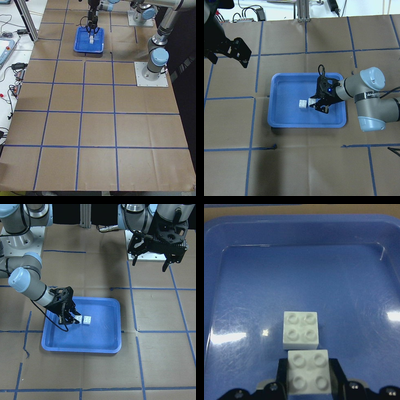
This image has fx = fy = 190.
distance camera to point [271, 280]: 8.8 inches
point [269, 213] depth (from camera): 11.4 inches
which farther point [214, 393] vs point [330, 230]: point [330, 230]
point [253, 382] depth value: 6.5 inches
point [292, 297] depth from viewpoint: 8.4 inches
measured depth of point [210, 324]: 7.5 inches
